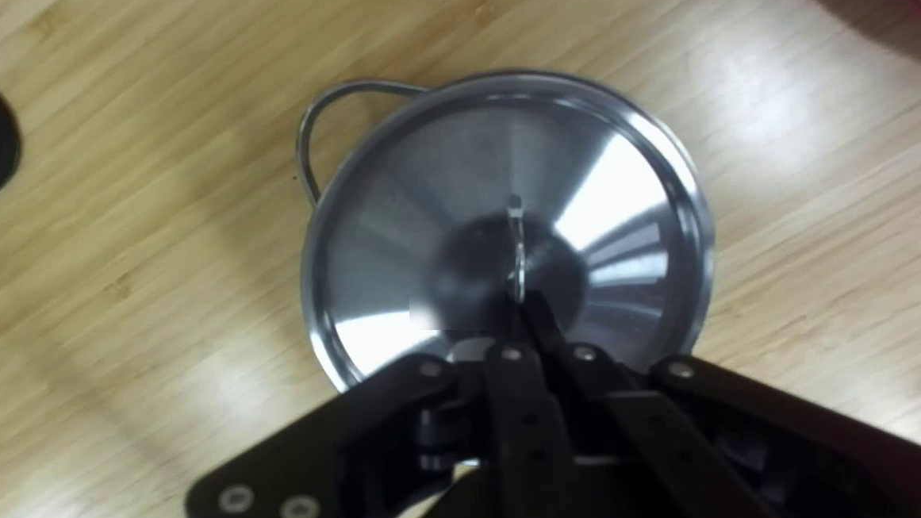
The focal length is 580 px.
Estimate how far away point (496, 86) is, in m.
0.160
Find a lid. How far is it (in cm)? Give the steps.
Pixel: (413, 209)
Edge pixels: (306, 239), (708, 212)
Size in pixels = √((708 - 306)² + (239 - 212)²) = 403 px
True size ≈ 11.4 cm
Depth = focal length × true size / size in pixels = 580 × 11.4 / 403 = 16.4 cm
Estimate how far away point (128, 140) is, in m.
0.220
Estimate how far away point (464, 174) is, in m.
0.165
